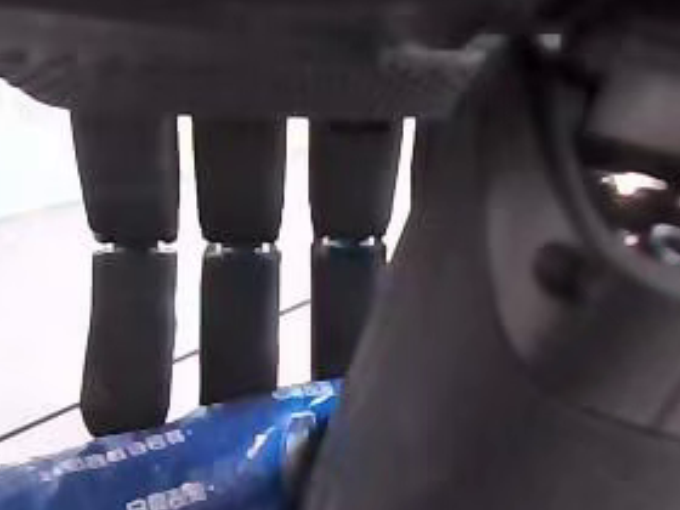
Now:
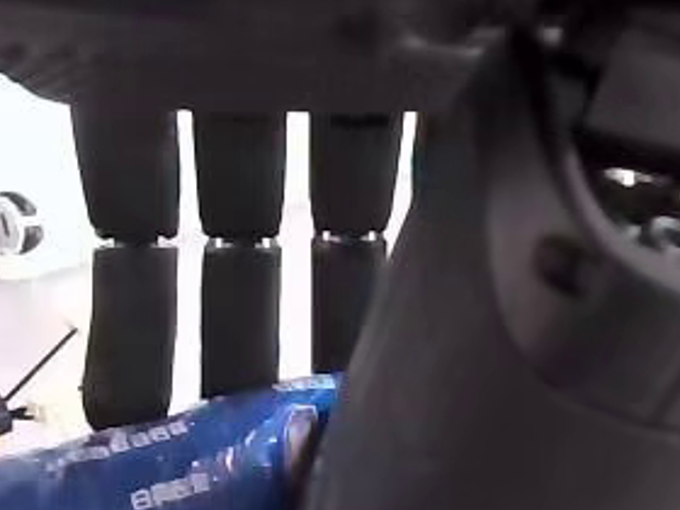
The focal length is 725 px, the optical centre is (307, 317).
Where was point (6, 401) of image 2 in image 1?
moved
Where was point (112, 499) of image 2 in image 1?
on the gripper
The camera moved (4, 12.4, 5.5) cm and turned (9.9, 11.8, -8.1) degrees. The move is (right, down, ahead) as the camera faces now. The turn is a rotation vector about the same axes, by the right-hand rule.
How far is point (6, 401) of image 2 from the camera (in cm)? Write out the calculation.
Same point in image 1: it moved, so can't triangulate
Estimated depth ≈ 5.2 cm
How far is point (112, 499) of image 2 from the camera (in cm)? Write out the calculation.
Same point in image 1: it moves with the camera, so can't triangulate
Estimated depth ≈ 6.0 cm
